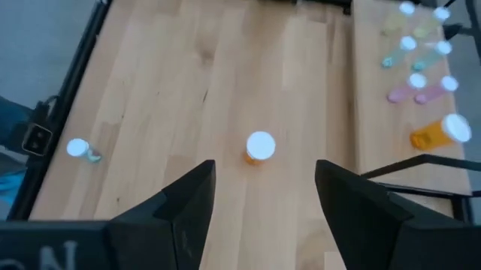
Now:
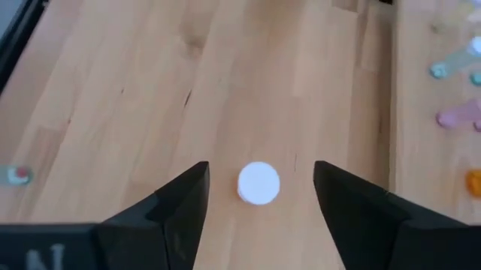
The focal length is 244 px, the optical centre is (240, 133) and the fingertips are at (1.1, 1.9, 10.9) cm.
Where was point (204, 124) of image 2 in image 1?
[219, 113]
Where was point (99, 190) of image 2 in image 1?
[148, 166]
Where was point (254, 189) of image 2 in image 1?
[258, 148]
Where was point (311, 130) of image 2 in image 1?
[298, 113]
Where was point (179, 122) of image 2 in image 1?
[201, 113]
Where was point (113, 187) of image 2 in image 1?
[158, 164]
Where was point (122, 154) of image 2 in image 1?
[161, 139]
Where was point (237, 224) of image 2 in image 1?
[248, 184]
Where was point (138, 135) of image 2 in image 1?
[172, 125]
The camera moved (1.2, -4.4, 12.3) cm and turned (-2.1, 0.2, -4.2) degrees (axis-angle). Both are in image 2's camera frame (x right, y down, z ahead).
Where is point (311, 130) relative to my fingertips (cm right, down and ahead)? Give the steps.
Same point in image 1: (298, 113)
Lens distortion: small
Without the rotation = (298, 113) rotated by (2.1, -0.2, 4.2) degrees = (299, 108)
Shift in y = 108 - 130 = -22 px
Pixels from centre = 108 - 133 = -25 px
Depth = (focal length · move down - pixels from centre · move ahead) / shift = (244 · (-4.4) - (-25) · 12.3) / (-22) = (-1073.6 - (-307.5)) / (-22) = -766.1 / (-22) = 34.8 cm
Right of the camera ≈ 10.3 cm
Down from the camera ≈ -0.3 cm
From the fingertips = (right, down, depth) - fingertips = (10.3, -0.3, 34.8) - (1.1, 1.9, 10.9) = (9.2, -2.2, 23.9) cm
Between the fingers? no
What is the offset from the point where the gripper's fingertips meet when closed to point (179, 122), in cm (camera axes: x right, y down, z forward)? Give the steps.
Same point in image 1: (201, 113)
Lens distortion: small
Without the rotation = (201, 113) rotated by (2.1, -0.2, 4.2) degrees = (202, 101)
Shift in x = 202 - 179 = 23 px
Pixels from centre = 202 - 240 = -38 px
Depth = (focal length · move right - pixels from centre · move ahead) / shift = (244 · 1.2 - (-38) · 12.3) / 23 = (292.8 - (-467.4)) / 23 = 760.2 / 23 = 33.1 cm
Right of the camera = (x - centre x) · depth / focal length = (179 - 240) · 33.1 / 244 = -8.3 cm
Down from the camera = (y - centre y) · depth / focal length = (122 - 133) · 33.1 / 244 = -1.5 cm
From the fingertips = (right, down, depth) - fingertips = (-8.3, -1.5, 33.1) - (1.1, 1.9, 10.9) = (-9.4, -3.4, 22.2) cm
Between the fingers? no
